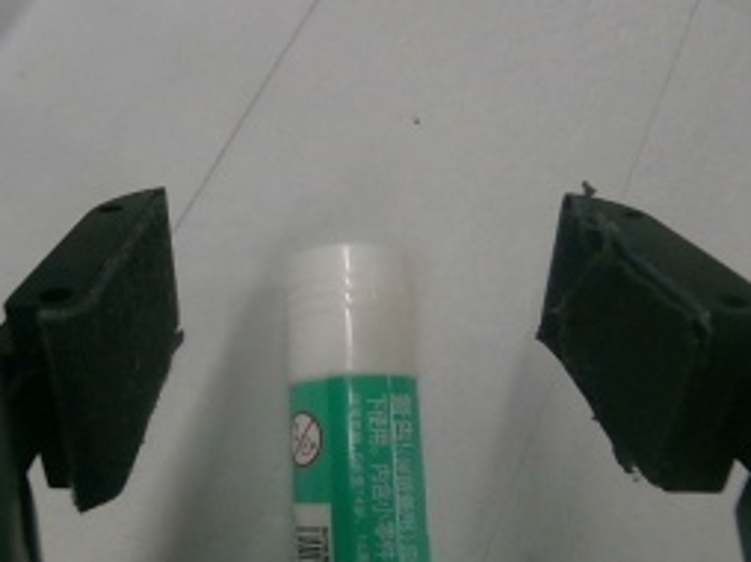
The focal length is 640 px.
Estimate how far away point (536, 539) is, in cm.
13.4
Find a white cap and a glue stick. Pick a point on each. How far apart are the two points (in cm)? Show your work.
White cap: pixel (353, 291), depth ≈ 12.3 cm
Glue stick: pixel (359, 519), depth ≈ 11.0 cm
Offset across the image ≈ 3.9 cm
Depth offset = 12.3 − 11.0 = 1.3 cm
Distance = √(offset across the image² + depth offset²) = √(3.9² + 1.3²) = 4.1 cm
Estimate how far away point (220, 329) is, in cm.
14.2
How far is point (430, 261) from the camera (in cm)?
15.0
